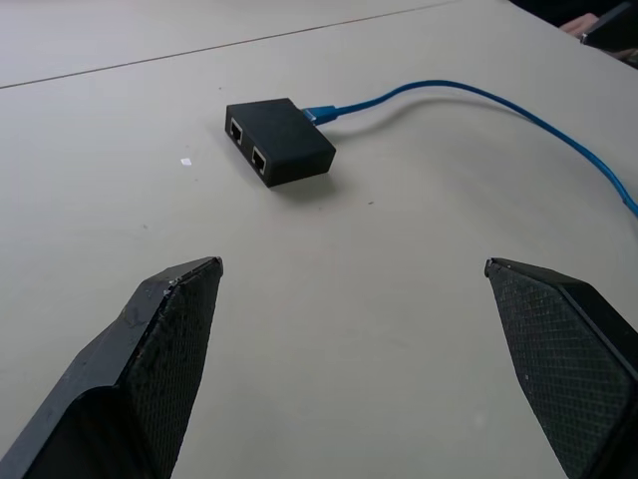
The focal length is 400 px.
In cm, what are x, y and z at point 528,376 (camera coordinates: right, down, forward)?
(4.4, 2.8, 8.1)

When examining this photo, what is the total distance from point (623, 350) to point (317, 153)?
180mm

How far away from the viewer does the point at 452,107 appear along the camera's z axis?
1.050 feet

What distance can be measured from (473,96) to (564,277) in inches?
12.33

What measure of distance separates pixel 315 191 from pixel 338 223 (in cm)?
2.5

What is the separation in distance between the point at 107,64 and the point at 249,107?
0.326ft

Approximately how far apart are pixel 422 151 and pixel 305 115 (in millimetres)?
85

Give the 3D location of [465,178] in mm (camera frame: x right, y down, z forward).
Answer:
(97, -42, 260)

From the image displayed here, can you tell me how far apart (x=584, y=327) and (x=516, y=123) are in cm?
31.6

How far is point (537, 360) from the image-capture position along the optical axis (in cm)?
7.8

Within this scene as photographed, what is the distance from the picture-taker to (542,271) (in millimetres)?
84

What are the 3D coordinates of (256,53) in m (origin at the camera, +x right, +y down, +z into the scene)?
(-0.047, -0.143, 0.296)

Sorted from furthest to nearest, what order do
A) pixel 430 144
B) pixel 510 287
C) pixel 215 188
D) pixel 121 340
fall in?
pixel 430 144 > pixel 215 188 > pixel 510 287 > pixel 121 340

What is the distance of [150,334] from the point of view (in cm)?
6.4

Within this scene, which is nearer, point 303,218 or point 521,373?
point 521,373

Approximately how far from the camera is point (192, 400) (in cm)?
7.7

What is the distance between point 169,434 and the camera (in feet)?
0.222

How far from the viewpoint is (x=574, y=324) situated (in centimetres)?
6.8

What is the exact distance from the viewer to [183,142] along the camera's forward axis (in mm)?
215

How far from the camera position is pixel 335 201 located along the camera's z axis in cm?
21.7

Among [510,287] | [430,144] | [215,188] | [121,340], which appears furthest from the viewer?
[430,144]

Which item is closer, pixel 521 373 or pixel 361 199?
pixel 521 373

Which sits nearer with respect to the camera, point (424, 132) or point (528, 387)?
point (528, 387)
